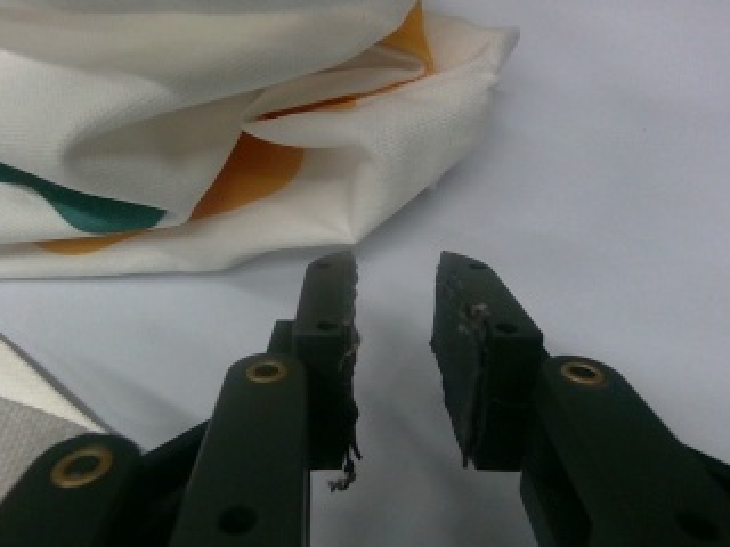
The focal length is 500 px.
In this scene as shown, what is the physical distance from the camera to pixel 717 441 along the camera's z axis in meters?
0.120

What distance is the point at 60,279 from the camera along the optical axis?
0.156m

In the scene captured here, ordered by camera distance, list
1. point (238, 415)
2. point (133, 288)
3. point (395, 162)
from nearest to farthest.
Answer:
point (238, 415)
point (395, 162)
point (133, 288)

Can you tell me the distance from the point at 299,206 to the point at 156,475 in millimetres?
97

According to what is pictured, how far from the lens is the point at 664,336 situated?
13.6cm

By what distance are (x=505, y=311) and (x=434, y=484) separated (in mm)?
56

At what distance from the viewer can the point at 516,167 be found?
175 millimetres

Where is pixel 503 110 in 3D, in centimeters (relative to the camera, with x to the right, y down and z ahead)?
(5.3, -6.3, 19.3)

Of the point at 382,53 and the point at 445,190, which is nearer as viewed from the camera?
the point at 382,53

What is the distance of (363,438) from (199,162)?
0.082 meters

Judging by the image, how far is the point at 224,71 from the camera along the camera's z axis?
10.6 cm

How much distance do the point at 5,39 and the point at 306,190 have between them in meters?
0.081

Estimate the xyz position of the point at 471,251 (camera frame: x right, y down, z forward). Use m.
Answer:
(0.033, -0.007, 0.155)

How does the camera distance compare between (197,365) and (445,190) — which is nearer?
(197,365)

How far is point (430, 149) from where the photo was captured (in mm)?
133

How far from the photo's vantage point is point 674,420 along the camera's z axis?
0.403 feet

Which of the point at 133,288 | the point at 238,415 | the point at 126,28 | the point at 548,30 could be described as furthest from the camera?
the point at 548,30

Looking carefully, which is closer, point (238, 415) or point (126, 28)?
point (238, 415)

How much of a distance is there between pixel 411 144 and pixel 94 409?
0.364ft

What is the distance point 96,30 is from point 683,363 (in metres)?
0.165

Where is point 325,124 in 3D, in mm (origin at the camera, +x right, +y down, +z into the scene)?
(-11, -39, 130)

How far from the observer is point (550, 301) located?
0.472 ft

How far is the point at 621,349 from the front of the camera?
0.441 ft
